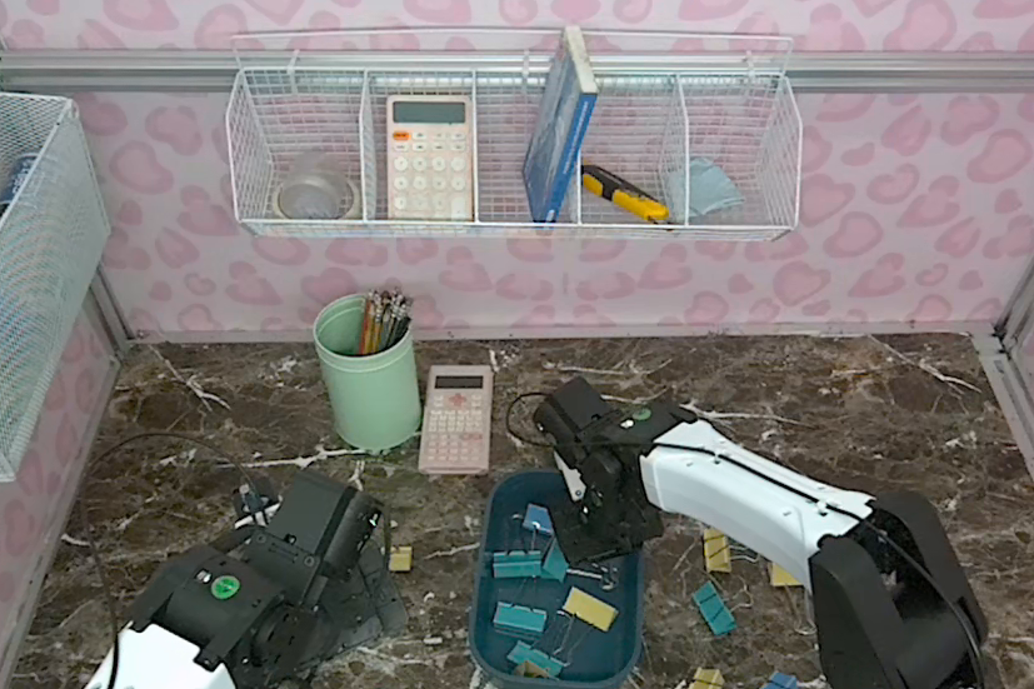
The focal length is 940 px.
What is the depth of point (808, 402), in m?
1.162
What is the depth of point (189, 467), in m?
1.106
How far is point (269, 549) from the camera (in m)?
0.590
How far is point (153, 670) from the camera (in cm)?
49.0
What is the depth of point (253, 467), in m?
1.105
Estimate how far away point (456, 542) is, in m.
1.036
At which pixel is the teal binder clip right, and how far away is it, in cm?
(720, 617), 95.9 cm
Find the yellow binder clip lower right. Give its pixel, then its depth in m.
(707, 683), 0.914 m
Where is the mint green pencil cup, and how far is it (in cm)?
(371, 399), 109.7 cm
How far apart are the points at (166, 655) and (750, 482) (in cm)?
39.4
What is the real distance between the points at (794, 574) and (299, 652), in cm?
32.6
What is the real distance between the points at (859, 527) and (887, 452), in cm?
56.2
